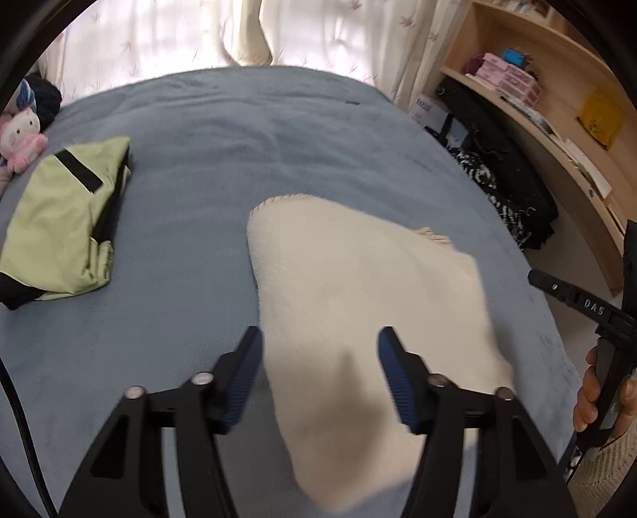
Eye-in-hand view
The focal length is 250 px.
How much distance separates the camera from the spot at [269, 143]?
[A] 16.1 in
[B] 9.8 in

A

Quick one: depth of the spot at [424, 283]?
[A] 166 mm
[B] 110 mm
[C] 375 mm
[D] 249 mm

D

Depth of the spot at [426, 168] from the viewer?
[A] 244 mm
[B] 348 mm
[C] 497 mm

C

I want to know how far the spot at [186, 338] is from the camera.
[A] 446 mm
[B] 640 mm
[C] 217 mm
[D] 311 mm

C

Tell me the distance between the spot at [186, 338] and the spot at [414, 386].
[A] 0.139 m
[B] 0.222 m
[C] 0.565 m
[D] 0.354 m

B

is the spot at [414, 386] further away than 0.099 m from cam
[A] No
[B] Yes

A

